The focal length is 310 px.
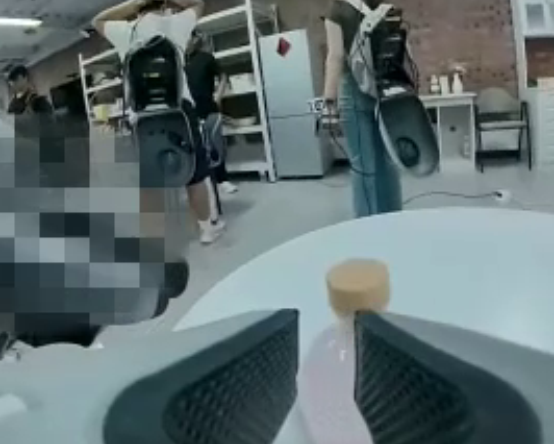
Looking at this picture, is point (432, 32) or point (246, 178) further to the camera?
point (246, 178)

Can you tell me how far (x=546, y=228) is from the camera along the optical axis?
1.028 ft

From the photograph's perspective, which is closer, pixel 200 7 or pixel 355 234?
pixel 355 234

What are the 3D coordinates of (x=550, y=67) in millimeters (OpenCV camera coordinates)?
(2700, -1428, 2159)

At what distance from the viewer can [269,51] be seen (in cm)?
281.7

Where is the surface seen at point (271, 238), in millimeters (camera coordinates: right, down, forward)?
(-36, 110, 2090)

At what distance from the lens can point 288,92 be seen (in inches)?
114.61

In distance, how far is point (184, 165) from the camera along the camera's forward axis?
1.769m

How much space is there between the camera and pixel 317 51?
293.0 centimetres

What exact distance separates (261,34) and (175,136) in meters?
2.293

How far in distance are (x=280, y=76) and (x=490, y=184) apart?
218.2 centimetres

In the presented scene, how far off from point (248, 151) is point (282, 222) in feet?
5.207

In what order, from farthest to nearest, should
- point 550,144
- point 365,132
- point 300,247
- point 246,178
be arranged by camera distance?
point 246,178
point 550,144
point 365,132
point 300,247

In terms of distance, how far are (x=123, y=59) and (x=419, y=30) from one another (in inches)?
110.65

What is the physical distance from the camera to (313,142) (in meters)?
3.021

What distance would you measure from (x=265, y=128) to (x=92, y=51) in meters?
3.354

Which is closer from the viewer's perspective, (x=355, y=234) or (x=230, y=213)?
(x=355, y=234)

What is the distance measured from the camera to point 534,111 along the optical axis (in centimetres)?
208.1

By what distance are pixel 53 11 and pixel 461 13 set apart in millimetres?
5590

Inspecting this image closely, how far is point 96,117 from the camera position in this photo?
417.8 centimetres

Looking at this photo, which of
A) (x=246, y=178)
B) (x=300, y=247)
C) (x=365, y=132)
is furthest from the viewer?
(x=246, y=178)

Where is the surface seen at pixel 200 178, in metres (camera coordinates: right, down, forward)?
(-0.472, -0.260, 1.940)

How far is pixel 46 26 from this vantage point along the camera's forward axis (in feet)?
12.400
